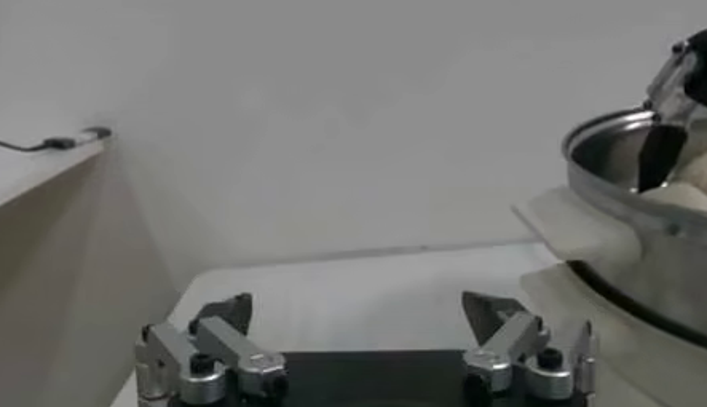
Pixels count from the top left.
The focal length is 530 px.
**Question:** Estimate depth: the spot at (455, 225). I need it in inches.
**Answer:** ~28.6in

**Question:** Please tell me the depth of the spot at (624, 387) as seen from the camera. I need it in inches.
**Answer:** ~13.5in

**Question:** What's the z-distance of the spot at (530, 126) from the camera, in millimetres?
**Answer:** ~674mm

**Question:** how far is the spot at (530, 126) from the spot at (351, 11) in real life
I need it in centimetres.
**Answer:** ~26.9cm

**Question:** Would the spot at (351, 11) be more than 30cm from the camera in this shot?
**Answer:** yes

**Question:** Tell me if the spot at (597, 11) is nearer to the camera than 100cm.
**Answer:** yes

